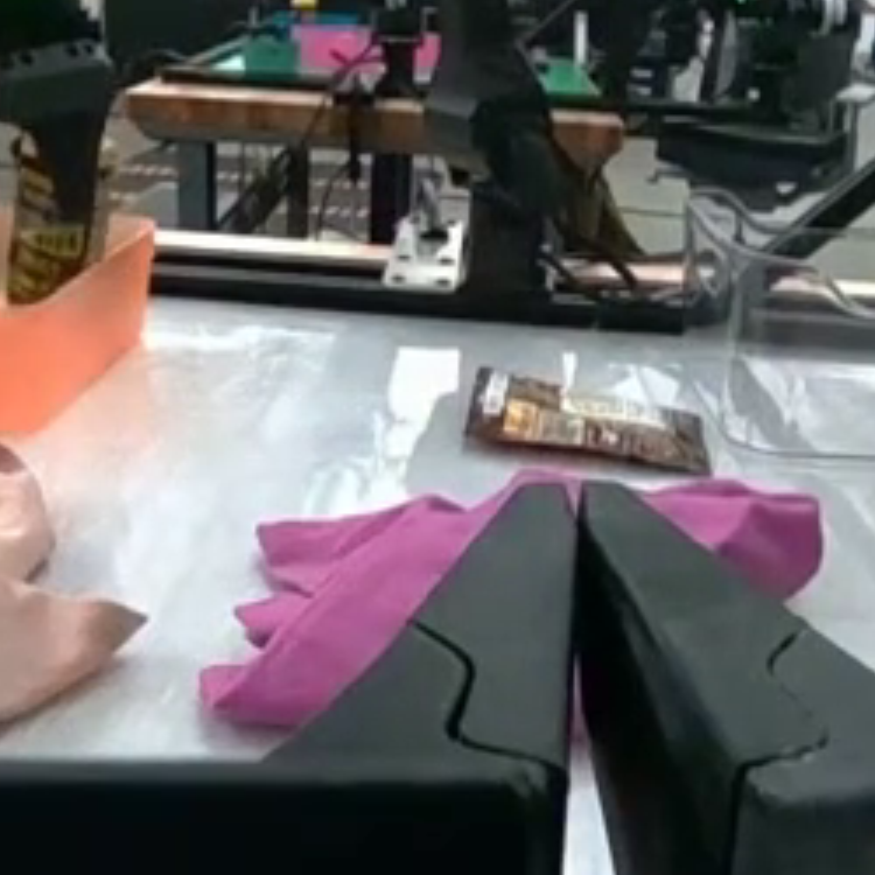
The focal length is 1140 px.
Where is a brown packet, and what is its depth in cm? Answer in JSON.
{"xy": [526, 414], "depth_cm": 58.4}
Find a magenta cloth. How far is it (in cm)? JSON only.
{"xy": [355, 565], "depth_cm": 38.9}
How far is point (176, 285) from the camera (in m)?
0.777
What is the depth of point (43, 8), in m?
0.541
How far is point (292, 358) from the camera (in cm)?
67.7
